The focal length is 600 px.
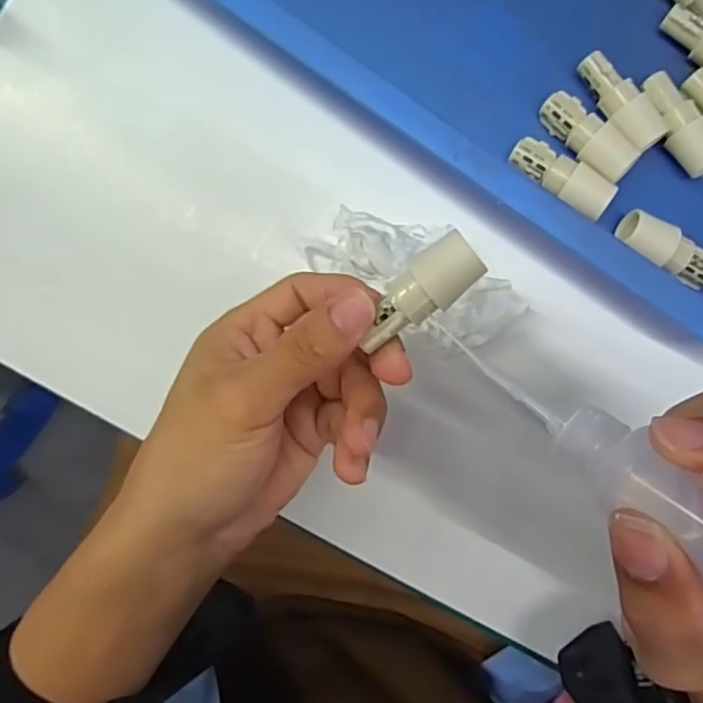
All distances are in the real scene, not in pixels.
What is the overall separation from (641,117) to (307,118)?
0.17 meters

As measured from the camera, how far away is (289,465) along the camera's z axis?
0.25m

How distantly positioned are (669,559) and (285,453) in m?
0.15

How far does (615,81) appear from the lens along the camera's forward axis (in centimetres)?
27.6

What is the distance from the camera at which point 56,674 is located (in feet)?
0.80

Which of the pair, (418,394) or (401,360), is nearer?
(401,360)

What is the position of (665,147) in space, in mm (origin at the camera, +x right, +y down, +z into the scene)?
(159, -103, 285)

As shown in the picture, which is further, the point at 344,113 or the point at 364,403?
the point at 344,113

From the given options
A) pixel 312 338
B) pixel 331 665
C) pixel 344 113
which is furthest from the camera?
pixel 331 665

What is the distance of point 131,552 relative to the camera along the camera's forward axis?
8.81 inches

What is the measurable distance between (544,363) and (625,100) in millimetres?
138

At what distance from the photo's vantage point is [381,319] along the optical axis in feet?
0.72

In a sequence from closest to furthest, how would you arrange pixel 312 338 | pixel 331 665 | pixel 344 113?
pixel 312 338 < pixel 344 113 < pixel 331 665

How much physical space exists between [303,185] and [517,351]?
14.4cm

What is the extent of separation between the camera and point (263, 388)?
21.3 cm

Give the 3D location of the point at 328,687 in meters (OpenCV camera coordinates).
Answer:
(-0.011, 0.197, 0.375)

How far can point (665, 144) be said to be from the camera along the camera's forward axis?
285mm

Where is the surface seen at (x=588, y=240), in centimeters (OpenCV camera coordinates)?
(10.7, -5.0, 26.1)

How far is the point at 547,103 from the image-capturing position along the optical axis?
11.21 inches

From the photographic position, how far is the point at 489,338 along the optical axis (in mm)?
305

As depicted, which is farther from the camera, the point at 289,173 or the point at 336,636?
the point at 336,636

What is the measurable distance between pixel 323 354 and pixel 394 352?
26 millimetres

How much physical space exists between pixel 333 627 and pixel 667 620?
324 mm
